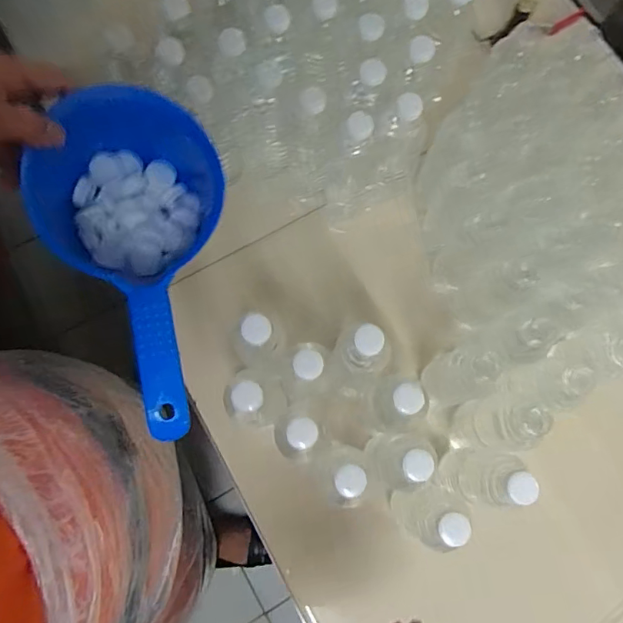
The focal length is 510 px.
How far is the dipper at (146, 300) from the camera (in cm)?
43.5
